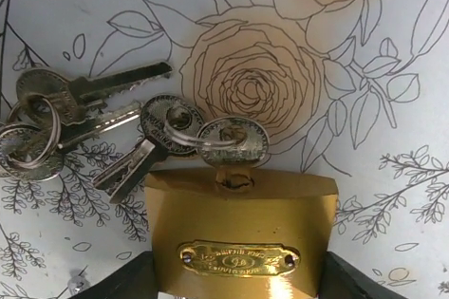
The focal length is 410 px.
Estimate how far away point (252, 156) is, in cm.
11.6
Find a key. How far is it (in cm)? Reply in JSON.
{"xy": [81, 94], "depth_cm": 11.1}
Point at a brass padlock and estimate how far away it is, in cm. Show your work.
Pixel: (240, 232)
Endpoints: (152, 234), (329, 234)
Size in the image = 329 - 152 = 177 px
Actual size: about 5.5 cm
Depth = focal length * actual size / size in the image = 410 * 5.5 / 177 = 12.7 cm
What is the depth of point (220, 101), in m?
0.12
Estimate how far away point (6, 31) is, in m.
0.10
